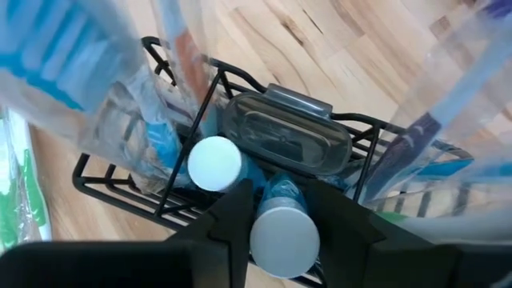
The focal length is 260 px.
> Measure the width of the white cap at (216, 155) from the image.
20 mm
